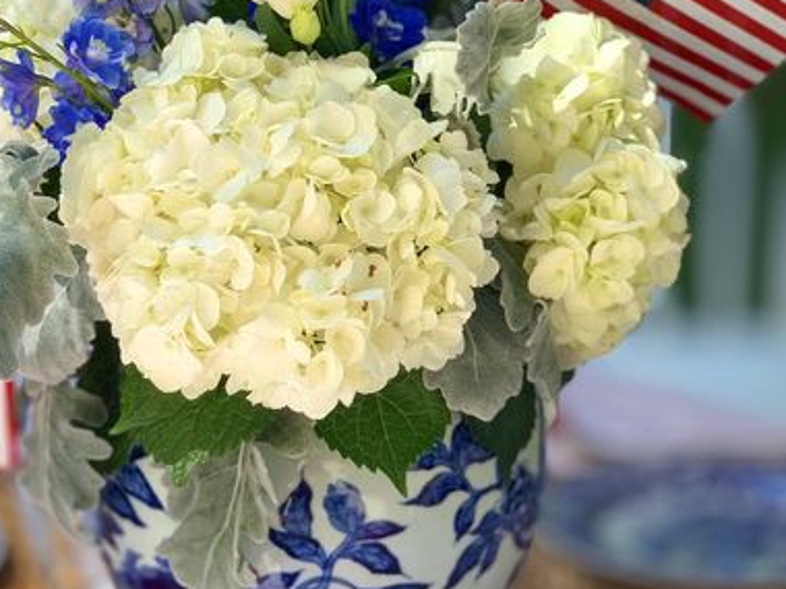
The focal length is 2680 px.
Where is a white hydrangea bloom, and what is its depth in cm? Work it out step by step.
Pixel: (280, 224)
Opposite edges: (69, 158), (487, 282)
Apparent size = √((487 − 69)² + (282 − 158)²) = 436 px
Actual size ≈ 17.4 cm
Depth = focal length × actual size / apparent size = 2680 × 17.4 / 436 = 107.0 cm
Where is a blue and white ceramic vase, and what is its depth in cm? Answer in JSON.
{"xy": [344, 585], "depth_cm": 121.9}
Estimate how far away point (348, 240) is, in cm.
107.4
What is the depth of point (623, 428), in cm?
180.9
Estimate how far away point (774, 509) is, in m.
1.633
